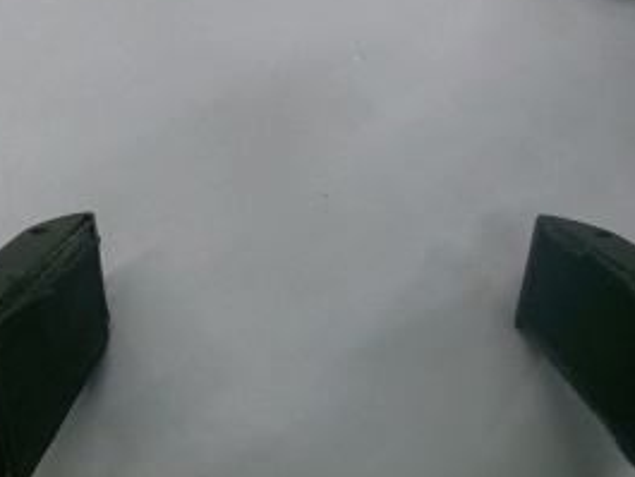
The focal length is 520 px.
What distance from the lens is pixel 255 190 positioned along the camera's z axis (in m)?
0.11

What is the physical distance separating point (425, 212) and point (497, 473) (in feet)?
0.17

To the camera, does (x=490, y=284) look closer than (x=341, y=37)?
Yes

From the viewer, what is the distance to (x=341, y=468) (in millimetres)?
91

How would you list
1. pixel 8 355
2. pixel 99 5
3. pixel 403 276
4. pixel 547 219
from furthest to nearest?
pixel 99 5
pixel 403 276
pixel 547 219
pixel 8 355

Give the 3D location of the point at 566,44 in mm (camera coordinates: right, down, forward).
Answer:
(65, -51, 141)

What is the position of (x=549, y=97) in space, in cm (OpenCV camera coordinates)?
(5.7, -3.5, 13.3)

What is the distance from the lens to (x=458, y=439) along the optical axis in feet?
0.31

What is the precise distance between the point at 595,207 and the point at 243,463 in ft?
0.30

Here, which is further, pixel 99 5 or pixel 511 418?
pixel 99 5

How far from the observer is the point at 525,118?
12.9cm

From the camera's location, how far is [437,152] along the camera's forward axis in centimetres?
12.3

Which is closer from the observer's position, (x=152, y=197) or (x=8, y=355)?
(x=8, y=355)

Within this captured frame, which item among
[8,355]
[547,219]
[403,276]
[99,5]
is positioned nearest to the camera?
[8,355]

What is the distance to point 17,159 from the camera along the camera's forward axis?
0.11 meters

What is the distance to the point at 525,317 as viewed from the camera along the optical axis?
0.336 ft

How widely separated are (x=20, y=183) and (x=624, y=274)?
0.374ft

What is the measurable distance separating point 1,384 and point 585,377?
81mm

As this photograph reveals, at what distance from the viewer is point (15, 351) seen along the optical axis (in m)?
0.06

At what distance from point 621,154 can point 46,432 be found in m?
0.13

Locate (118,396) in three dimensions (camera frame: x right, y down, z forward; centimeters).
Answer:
(-3.7, 2.9, 9.3)

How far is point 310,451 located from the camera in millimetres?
92
